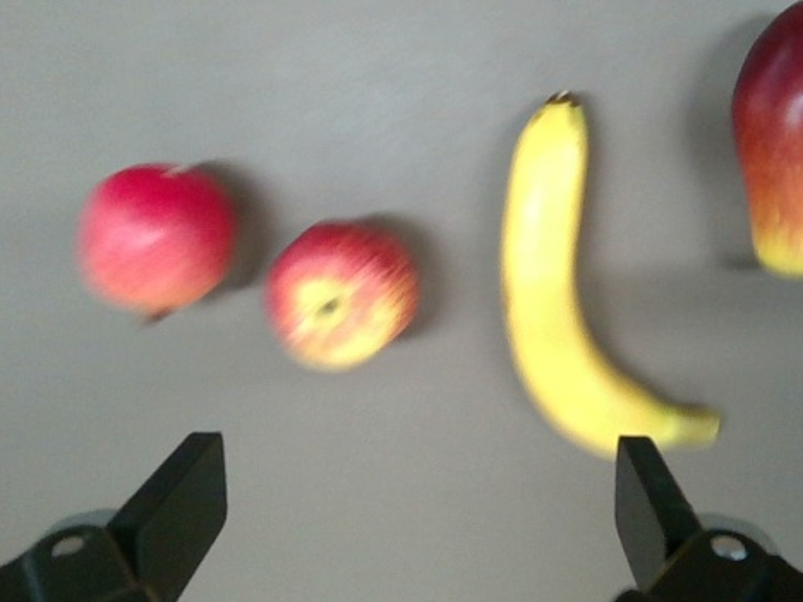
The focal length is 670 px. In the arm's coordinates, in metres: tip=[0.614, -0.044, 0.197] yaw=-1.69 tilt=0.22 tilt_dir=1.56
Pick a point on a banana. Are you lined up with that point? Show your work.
Banana: pixel (543, 290)
Going straight down, the gripper lands at: (515, 305)
Offset right in the image ≈ 0.013 m
Offset up in the image ≈ 0.008 m
Image right, in the arm's axes = (cos(yaw), sin(yaw)) = (cos(-1.69), sin(-1.69)) = (-0.119, -0.993)
Image up, in the arm's axes = (-sin(yaw), cos(yaw)) = (0.993, -0.119)
Move = offset right × image right + offset up × image up = 0.013 × (-0.119, -0.993) + 0.008 × (0.993, -0.119) = (0.006, -0.014) m
Goal = tip + move = (0.614, -0.044) + (0.006, -0.014) = (0.620, -0.058) m
Length of the move = √(0.006² + (-0.014)²) = 0.015 m
Lined up (within 0.02 m)? 0.015 < 0.02, so yes
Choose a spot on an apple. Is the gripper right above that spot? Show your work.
Apple: pixel (340, 294)
Going straight down, the gripper lands at: (515, 305)
Offset right in the image ≈ -0.080 m
Offset up in the image ≈ 0.010 m
Image right, in the arm's axes = (cos(yaw), sin(yaw)) = (cos(-1.69), sin(-1.69)) = (-0.119, -0.993)
Image up, in the arm's axes = (-sin(yaw), cos(yaw)) = (0.993, -0.119)
Move = offset right × image right + offset up × image up = -0.080 × (-0.119, -0.993) + 0.010 × (0.993, -0.119) = (0.019, 0.078) m
Goal = tip + move = (0.614, -0.044) + (0.019, 0.078) = (0.633, 0.034) m
Length of the move = √(0.019² + 0.078²) = 0.080 m
Lined up (within 0.02 m)? 0.080 ≥ 0.02, so no
